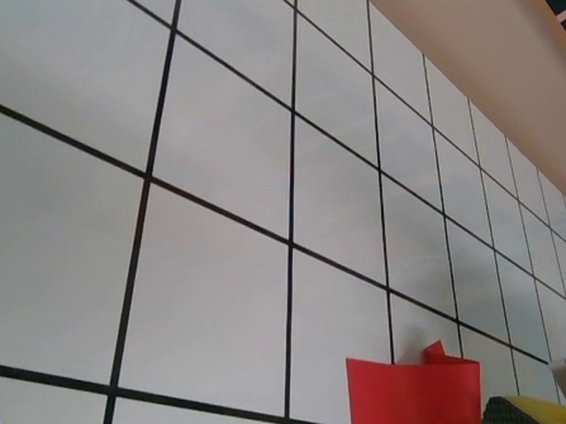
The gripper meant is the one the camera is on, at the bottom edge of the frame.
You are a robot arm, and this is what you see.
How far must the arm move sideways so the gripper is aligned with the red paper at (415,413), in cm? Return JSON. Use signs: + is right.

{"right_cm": 11.7}

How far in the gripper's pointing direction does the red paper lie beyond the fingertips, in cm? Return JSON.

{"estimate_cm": 17.0}

